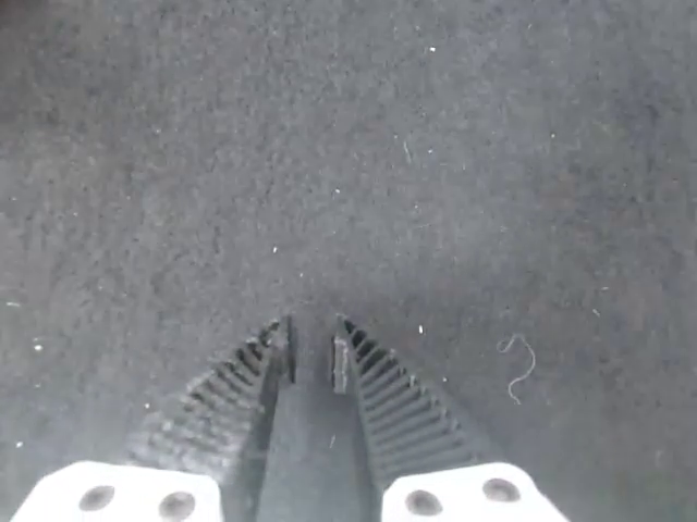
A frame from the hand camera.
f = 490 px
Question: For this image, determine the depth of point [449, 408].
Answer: Roughly 10.1 centimeters from the viewpoint.

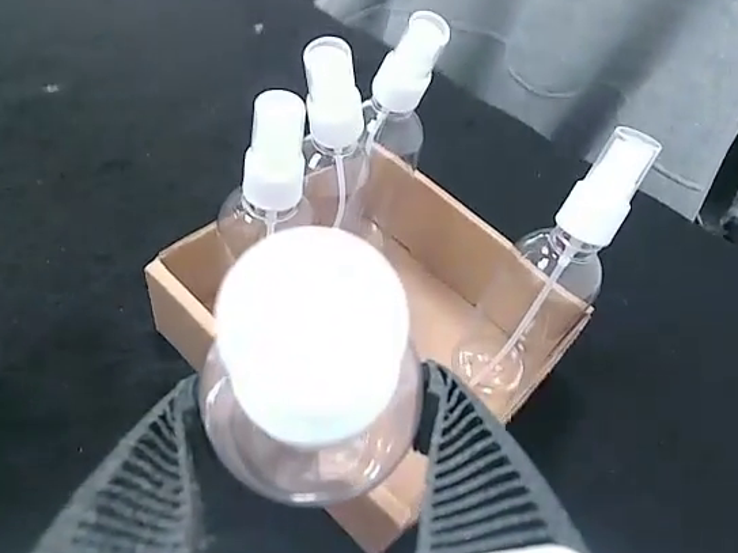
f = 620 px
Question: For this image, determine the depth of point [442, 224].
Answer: Roughly 32.2 centimeters from the viewpoint.

